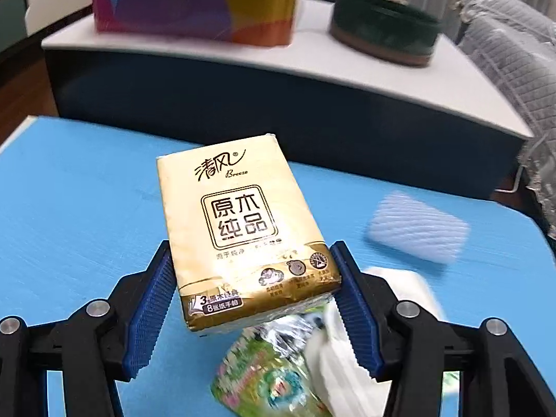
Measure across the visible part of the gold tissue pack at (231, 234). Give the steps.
Real span ≈ 5.0 cm
Endpoints: (171, 249), (312, 216)
Span in pixels = √((312 - 171)² + (249 - 216)²) = 145 px
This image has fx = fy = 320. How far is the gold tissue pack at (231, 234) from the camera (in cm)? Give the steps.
Depth = focal length · real span / span in pixels = 320 · 5.0 / 145 = 11.0 cm
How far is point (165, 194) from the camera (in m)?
0.116
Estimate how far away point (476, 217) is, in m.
0.292
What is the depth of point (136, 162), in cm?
31.2
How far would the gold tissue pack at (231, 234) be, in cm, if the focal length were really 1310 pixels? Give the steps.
Depth = focal length · real span / span in pixels = 1310 · 5.0 / 145 = 45.2 cm
